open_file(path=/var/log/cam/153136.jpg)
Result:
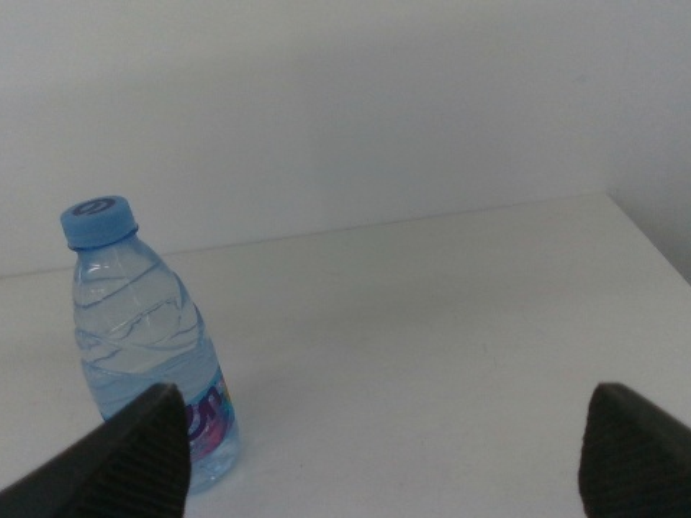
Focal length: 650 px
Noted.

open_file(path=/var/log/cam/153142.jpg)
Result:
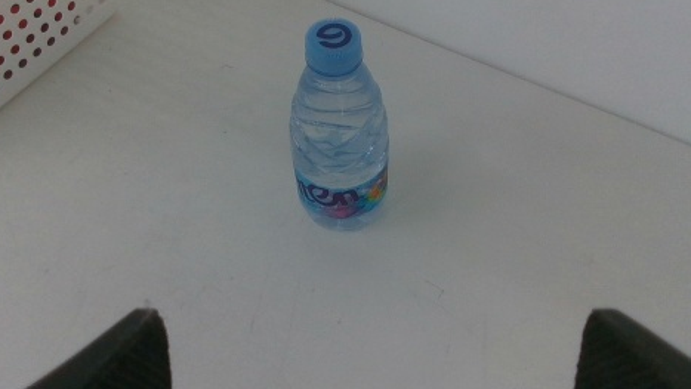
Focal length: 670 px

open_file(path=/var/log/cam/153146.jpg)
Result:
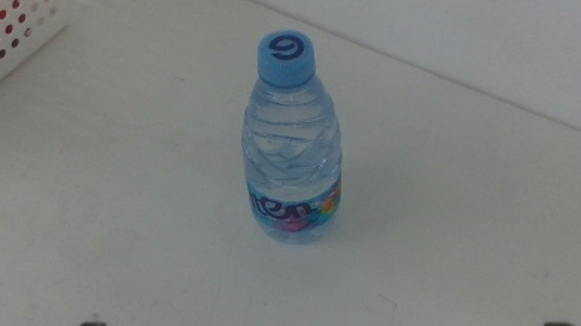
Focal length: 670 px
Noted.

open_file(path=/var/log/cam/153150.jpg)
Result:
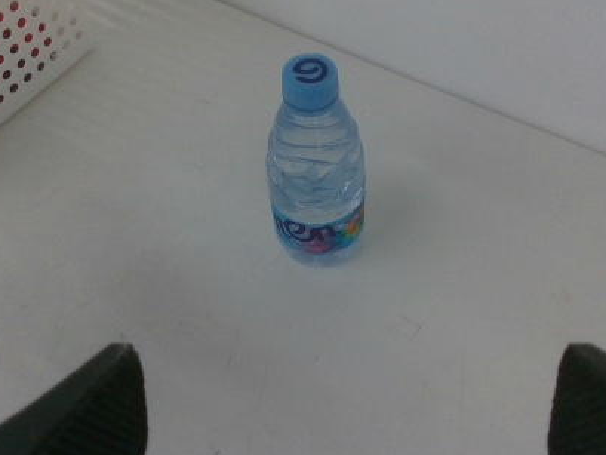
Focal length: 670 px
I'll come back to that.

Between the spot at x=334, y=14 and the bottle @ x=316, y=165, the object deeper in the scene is the spot at x=334, y=14.
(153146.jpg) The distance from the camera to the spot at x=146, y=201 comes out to 50 centimetres.
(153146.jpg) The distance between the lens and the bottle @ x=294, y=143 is 40 centimetres.
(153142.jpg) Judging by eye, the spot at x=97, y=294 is 45 centimetres from the camera.
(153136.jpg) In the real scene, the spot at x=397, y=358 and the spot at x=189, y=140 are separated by 30 centimetres, point to point.
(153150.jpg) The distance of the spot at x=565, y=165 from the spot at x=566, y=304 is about 13 centimetres.
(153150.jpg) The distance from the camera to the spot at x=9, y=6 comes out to 51 centimetres.
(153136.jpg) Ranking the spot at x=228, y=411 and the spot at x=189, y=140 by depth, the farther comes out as the spot at x=189, y=140.
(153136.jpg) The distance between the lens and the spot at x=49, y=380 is 48 centimetres.
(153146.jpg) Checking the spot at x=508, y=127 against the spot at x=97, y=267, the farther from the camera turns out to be the spot at x=508, y=127.
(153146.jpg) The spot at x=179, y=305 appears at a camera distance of 45 centimetres.
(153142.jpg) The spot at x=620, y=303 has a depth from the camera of 45 centimetres.
